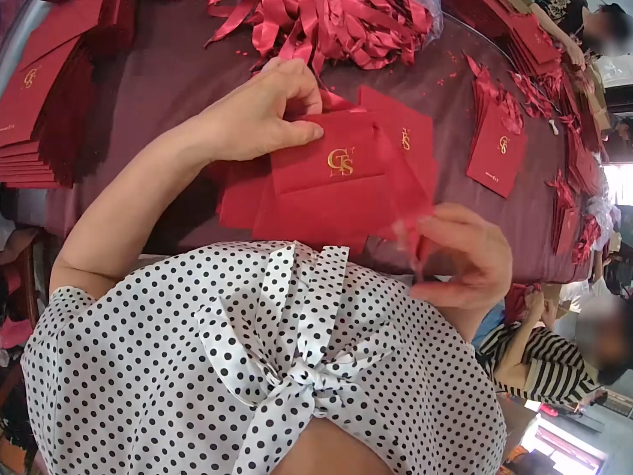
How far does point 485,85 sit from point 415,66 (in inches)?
5.75

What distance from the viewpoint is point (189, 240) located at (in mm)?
257

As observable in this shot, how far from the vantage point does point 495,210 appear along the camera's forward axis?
1.338 ft

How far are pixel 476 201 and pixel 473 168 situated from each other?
60mm

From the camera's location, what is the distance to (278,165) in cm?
23.2

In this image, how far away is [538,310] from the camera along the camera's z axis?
1.941 feet

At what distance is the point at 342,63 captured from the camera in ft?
0.98

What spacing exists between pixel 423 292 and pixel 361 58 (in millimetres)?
300

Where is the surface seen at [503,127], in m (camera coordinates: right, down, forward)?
(0.323, -0.190, 0.339)

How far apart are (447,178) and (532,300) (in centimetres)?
62.6

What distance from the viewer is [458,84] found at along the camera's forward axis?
1.187 ft

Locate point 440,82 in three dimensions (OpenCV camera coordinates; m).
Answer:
(0.207, -0.260, 0.349)

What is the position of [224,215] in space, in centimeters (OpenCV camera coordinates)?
(-9.2, -2.1, 25.1)

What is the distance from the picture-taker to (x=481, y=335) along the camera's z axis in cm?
75.1

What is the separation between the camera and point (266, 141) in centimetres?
17.6

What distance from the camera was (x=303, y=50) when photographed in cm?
25.4
